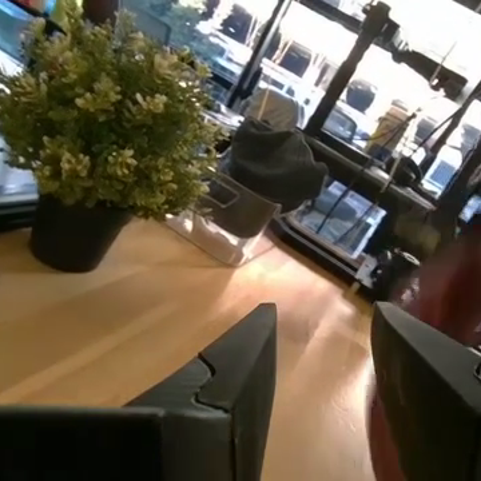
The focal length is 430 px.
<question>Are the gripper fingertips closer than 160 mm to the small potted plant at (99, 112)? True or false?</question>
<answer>false</answer>
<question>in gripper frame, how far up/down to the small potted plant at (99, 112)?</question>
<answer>40 mm up</answer>
